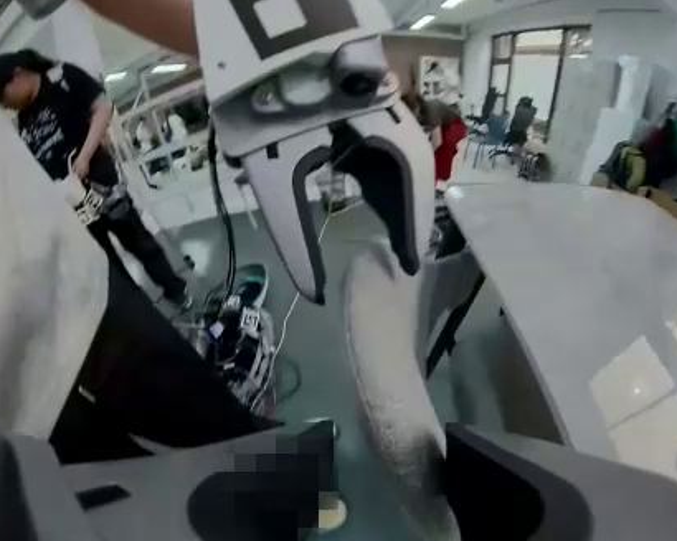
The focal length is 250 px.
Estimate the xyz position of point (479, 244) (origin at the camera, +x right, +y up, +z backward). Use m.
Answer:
(0.177, 0.036, -0.284)

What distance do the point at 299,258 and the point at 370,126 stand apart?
0.080 meters

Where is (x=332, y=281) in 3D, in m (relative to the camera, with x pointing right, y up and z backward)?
(-0.038, -0.066, -1.572)

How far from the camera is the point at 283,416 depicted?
3.299ft

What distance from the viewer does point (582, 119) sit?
211.1cm

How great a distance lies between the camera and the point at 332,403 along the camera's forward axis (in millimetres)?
1014

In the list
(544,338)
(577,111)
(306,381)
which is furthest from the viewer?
(577,111)

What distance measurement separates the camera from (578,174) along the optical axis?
2.348 meters

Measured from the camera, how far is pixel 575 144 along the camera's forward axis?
7.645ft

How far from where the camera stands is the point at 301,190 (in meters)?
0.139

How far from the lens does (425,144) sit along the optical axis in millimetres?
126

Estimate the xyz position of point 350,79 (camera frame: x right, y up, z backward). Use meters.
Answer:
(0.003, 0.096, -0.111)

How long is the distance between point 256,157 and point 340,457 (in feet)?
3.565

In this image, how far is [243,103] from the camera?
121mm

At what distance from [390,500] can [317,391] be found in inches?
21.92

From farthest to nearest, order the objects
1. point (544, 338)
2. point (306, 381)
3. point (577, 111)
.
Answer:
point (577, 111), point (306, 381), point (544, 338)

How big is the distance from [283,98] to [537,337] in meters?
0.256

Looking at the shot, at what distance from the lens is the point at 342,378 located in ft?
3.571

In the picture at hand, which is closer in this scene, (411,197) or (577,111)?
(411,197)

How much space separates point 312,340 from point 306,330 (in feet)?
0.251

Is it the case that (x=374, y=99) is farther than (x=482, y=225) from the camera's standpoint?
No

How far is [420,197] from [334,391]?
3.591 ft
